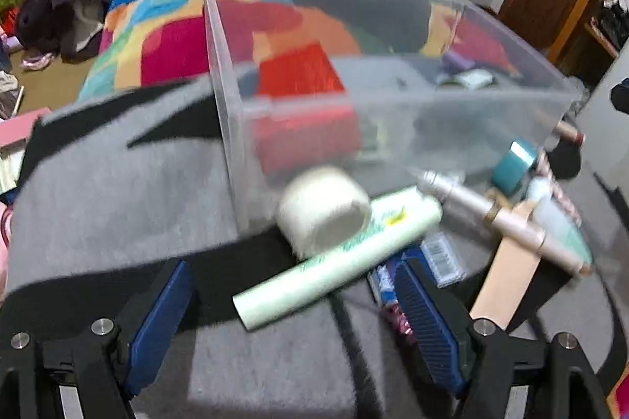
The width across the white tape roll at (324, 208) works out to 39 mm.
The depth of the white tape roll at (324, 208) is 127 mm.
